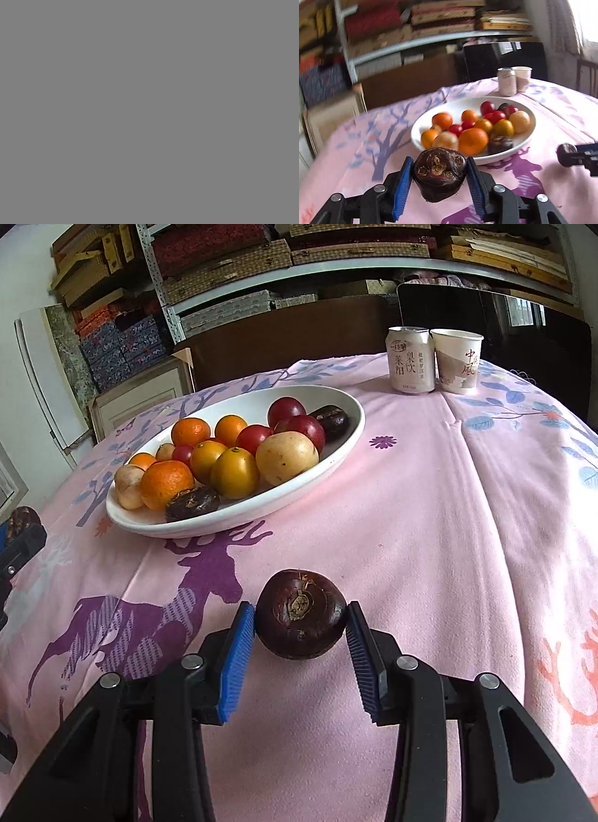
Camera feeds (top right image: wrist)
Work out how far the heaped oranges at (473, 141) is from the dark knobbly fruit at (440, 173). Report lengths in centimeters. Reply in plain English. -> From the heaped oranges at (473, 141) to the dark knobbly fruit at (440, 173) it is 12.2 centimeters.
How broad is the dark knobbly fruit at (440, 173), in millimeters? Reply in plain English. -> The dark knobbly fruit at (440, 173) is approximately 43 millimeters in width.
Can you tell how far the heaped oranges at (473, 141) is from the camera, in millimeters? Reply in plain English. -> From the lens, the heaped oranges at (473, 141) is about 215 millimeters away.
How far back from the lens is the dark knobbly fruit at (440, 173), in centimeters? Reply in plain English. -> The dark knobbly fruit at (440, 173) sits 10.4 centimeters from the camera.
